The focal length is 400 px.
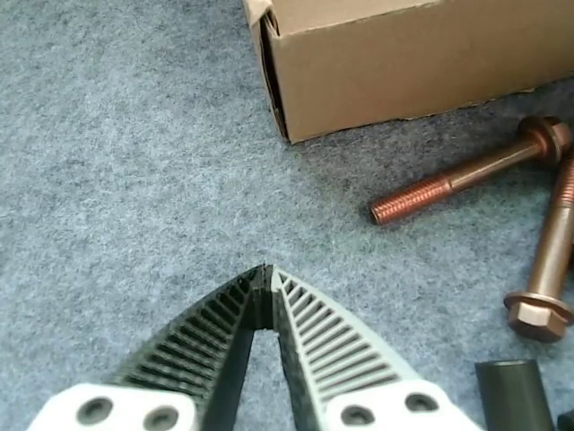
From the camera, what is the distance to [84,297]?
0.155 meters

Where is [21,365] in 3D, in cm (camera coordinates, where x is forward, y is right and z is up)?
(14.8, -9.7, -5.5)

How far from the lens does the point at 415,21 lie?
117mm

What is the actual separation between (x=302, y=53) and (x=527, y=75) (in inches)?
3.63

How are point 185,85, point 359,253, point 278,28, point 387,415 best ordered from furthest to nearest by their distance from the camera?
point 185,85 > point 359,253 > point 278,28 > point 387,415

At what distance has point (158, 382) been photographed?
80 mm

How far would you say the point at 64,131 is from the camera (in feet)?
0.604

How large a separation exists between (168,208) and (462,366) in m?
0.122

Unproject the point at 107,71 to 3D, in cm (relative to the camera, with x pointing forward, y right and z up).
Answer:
(19.4, -8.6, 6.9)

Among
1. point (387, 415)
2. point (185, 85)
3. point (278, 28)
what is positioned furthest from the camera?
point (185, 85)

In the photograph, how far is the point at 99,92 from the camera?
190mm

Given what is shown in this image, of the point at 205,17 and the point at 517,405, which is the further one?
the point at 205,17

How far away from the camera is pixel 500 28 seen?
0.125 m

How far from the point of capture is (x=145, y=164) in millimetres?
173

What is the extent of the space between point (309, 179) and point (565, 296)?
0.322 ft

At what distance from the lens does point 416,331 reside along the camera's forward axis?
0.139 metres

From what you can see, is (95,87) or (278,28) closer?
(278,28)

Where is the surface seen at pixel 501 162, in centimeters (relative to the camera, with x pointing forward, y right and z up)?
(14.7, 7.8, 1.9)

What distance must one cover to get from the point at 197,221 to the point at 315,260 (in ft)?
0.162

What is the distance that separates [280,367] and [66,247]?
98 millimetres

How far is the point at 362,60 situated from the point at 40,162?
0.145 m

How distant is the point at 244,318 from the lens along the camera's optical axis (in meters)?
0.105
